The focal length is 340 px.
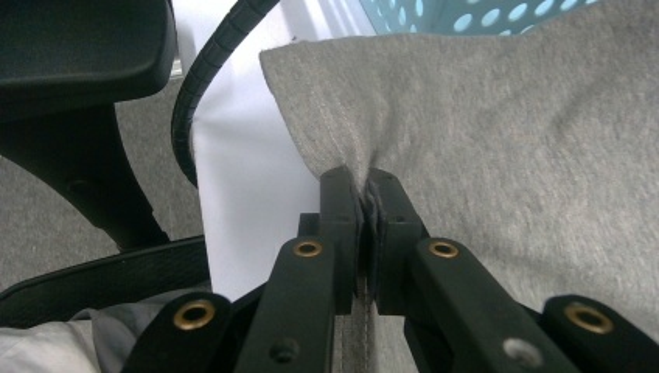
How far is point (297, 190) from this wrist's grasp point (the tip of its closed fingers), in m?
0.072

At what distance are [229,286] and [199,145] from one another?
8.4 centimetres

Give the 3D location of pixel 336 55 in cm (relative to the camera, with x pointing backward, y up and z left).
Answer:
(-16.4, 6.4, -0.4)

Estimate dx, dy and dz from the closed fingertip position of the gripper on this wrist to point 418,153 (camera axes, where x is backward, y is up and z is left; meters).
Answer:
(-0.054, 0.023, -0.035)

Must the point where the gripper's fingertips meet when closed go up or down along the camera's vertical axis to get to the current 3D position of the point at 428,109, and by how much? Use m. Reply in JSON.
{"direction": "up", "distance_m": 0.045}

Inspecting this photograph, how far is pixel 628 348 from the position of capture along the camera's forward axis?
0.165 ft

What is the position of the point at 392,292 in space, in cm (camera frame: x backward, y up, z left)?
(-8.3, -2.6, -1.6)

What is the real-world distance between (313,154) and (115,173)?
0.816ft

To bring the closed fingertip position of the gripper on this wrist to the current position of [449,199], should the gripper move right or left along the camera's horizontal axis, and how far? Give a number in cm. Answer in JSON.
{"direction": "right", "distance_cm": 5.0}

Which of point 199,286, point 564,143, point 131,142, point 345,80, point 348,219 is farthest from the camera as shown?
point 131,142

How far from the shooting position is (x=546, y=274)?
0.158m

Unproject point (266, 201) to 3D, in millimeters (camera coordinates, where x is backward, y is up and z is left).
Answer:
(-178, -8, 33)

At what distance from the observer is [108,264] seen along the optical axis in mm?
370

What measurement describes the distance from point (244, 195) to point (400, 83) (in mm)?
98

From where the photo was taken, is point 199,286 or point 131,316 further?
point 199,286

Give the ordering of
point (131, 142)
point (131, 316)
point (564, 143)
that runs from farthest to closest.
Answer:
point (131, 142)
point (131, 316)
point (564, 143)

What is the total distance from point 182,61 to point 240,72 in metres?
0.042

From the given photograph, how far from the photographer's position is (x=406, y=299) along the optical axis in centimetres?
8.1

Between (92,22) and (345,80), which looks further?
(92,22)

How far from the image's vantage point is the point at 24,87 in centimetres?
16.7

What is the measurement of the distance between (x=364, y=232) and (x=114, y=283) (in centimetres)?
37.7

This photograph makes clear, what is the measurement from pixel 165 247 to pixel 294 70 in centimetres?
30.4

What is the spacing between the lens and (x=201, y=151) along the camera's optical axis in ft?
0.633

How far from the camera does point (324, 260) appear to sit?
6.8cm

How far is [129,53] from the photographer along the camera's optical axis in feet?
0.606

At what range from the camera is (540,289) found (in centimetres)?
15.3
